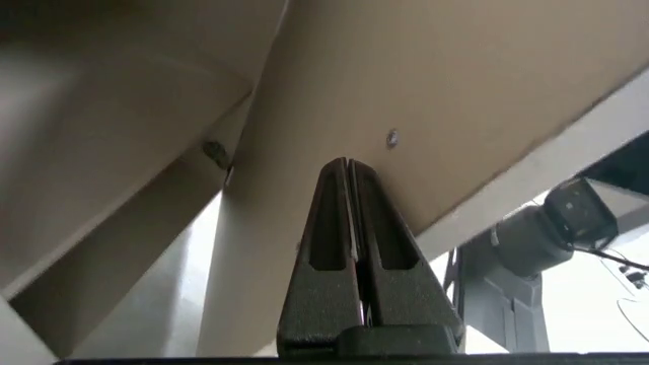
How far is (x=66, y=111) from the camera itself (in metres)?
0.352

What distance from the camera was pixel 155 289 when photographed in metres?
0.643

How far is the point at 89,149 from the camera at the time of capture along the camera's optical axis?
34.0cm

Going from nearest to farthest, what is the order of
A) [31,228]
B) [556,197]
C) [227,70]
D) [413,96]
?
1. [413,96]
2. [31,228]
3. [556,197]
4. [227,70]

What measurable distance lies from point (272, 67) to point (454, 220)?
1.382 feet

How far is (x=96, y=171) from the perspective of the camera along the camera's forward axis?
1.082 ft

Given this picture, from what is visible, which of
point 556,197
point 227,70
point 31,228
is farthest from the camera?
point 227,70

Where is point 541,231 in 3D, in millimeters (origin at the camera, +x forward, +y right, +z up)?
(391, 258, -55)

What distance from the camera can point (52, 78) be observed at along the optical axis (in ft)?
1.203

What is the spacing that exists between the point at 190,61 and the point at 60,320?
42.0 centimetres

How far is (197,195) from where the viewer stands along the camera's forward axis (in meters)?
0.675

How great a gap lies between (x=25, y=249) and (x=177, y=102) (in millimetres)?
235

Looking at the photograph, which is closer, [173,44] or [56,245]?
[56,245]

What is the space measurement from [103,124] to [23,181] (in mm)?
98

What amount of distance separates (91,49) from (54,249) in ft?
0.897

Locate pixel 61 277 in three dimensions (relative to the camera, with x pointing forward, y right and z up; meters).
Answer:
(0.493, -0.398, -0.139)

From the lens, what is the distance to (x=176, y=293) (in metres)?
0.665

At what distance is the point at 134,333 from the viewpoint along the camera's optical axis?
591 millimetres

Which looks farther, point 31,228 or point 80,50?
point 80,50

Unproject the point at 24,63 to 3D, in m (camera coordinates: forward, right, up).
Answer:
(0.363, -0.333, 0.136)

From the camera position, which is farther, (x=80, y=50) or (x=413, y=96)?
(x=80, y=50)

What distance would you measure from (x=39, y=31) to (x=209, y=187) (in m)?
0.369

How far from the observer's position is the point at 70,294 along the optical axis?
0.490 metres
